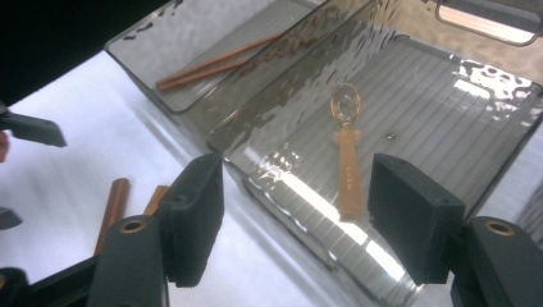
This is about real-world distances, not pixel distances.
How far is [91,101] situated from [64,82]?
0.074m

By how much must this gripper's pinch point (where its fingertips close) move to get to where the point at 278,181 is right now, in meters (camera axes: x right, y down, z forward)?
(-0.002, 0.018, 0.140)

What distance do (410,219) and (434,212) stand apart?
0.010m

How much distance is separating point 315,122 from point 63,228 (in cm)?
26.9

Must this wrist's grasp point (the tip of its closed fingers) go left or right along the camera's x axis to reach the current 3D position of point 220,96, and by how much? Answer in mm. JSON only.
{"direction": "left", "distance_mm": 50}

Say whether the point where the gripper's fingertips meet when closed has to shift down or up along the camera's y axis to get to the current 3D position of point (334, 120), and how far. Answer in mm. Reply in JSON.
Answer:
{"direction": "up", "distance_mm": 38}

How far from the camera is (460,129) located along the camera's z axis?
0.808 ft

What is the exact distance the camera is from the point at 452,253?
70mm

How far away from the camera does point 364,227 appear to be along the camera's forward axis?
0.219 meters

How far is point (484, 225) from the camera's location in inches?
2.57

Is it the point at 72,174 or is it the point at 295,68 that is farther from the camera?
the point at 72,174

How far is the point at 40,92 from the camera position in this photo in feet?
1.268

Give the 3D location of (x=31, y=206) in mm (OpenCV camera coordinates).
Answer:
(-251, 56, 290)

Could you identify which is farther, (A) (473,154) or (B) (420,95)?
(B) (420,95)

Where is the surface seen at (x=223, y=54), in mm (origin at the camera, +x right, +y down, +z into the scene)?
(-62, -128, 360)

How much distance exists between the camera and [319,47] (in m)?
0.232

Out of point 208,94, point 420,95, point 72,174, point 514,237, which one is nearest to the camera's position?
point 514,237

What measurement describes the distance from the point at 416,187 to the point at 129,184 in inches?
10.89

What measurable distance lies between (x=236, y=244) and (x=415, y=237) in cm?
17.8

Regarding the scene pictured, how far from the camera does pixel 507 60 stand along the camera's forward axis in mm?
261

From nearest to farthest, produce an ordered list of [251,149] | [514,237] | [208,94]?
[514,237] → [208,94] → [251,149]

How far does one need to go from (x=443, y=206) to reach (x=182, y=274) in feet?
0.220

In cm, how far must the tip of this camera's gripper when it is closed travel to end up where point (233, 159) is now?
12.6

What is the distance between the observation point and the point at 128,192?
10.93 inches

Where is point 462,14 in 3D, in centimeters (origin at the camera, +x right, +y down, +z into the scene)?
(18.3, -13.3, 26.4)

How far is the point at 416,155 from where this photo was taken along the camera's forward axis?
24.1 centimetres

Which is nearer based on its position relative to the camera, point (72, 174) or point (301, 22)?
point (301, 22)
